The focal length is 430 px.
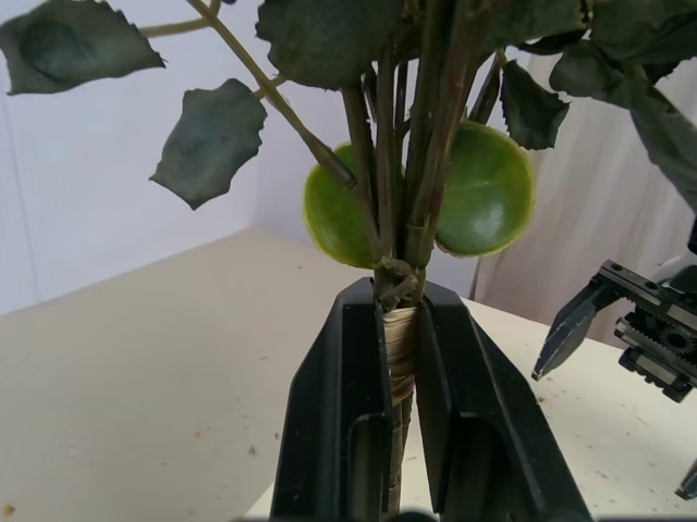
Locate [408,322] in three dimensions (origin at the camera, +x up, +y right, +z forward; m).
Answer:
(-0.012, 0.013, 0.091)

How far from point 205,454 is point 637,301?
1.104ft

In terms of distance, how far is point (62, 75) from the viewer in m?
0.09

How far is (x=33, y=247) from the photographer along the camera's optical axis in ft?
1.67

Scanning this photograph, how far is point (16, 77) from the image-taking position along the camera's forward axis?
86 mm

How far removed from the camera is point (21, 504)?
0.30m

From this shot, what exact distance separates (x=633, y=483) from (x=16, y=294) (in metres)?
0.68

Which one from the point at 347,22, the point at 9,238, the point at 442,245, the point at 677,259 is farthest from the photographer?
the point at 9,238

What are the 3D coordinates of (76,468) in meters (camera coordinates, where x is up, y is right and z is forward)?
(-0.160, -0.211, 0.329)

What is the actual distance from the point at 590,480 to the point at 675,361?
0.21 meters

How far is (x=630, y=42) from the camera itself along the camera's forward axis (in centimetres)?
7.1

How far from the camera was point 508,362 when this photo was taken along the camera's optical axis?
0.238ft

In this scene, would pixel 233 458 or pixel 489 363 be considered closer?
pixel 489 363

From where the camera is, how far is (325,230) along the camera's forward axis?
9.4 cm

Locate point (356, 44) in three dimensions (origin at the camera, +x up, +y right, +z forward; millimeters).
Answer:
(36, 1, 71)

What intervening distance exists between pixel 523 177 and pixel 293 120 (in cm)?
5.7

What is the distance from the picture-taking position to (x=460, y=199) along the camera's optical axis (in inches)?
3.45

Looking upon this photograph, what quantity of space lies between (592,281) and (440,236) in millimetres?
189

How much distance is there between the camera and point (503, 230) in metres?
0.09

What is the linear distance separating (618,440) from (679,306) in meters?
0.28

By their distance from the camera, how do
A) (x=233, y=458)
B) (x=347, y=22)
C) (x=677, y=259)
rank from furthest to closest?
(x=233, y=458) → (x=677, y=259) → (x=347, y=22)

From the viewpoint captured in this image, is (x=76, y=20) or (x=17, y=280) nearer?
(x=76, y=20)
